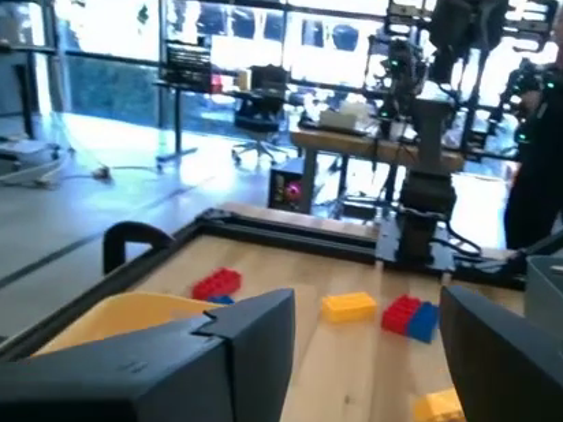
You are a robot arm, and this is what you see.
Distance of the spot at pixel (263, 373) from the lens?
0.08 metres.
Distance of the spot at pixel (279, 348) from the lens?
0.09 metres.
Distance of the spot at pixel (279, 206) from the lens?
2.67 metres.
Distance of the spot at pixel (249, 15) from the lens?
4.18 metres.
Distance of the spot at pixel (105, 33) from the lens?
4.54 metres.
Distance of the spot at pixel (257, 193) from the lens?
3.72 metres.
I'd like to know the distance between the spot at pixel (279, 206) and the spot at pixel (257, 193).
1.07 metres.
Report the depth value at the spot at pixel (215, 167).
4.36 metres.
